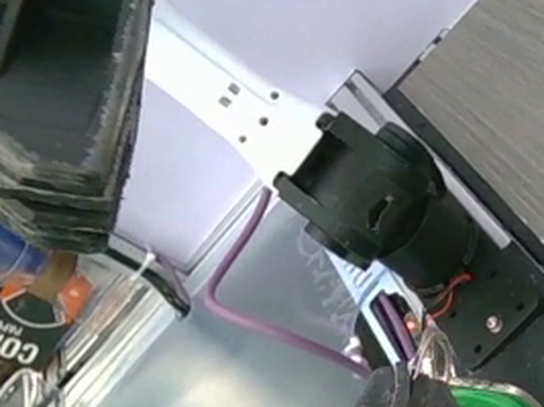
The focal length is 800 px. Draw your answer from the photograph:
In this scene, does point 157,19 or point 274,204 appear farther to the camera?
point 274,204

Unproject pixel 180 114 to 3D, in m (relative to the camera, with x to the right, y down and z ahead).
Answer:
(-0.083, -0.082, 0.799)

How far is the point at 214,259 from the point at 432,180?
37.7 cm

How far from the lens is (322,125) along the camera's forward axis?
0.507m

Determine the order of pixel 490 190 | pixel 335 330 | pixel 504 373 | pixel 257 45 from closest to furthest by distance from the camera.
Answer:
pixel 504 373 < pixel 490 190 < pixel 335 330 < pixel 257 45

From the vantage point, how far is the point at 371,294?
633mm

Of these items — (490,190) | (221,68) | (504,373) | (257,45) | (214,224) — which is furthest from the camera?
(214,224)

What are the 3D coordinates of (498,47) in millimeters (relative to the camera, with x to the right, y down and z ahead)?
(194, -135, 683)

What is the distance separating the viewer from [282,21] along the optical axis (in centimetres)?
78.5

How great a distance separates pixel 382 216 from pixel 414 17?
377 millimetres

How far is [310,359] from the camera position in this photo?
2.132 ft

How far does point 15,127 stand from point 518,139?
509 millimetres

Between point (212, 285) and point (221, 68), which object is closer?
point (221, 68)

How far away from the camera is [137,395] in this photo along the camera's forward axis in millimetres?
840

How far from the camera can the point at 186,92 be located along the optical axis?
0.531m

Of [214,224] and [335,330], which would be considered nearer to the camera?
[335,330]

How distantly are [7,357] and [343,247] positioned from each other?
67.3 centimetres

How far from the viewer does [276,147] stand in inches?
20.20

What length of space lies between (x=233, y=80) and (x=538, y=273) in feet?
0.769

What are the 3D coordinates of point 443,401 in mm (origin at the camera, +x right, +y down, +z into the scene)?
(27, 31, 121)

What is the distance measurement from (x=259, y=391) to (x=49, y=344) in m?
0.458

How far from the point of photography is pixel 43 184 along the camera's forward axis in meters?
0.141

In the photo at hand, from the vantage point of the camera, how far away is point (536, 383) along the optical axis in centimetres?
46.6
